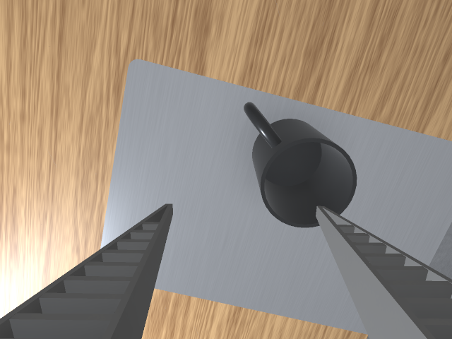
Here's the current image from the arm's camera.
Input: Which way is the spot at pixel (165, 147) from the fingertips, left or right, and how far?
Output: Left by 6.9 cm
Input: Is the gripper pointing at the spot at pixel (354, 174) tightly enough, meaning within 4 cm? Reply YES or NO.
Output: NO
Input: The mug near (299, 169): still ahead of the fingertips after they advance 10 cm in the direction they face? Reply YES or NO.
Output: YES
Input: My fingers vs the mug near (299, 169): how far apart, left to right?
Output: Right by 6.9 cm
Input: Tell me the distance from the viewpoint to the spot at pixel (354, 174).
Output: About 24.2 cm
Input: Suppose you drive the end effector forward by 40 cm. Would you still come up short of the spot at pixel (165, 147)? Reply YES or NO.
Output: NO
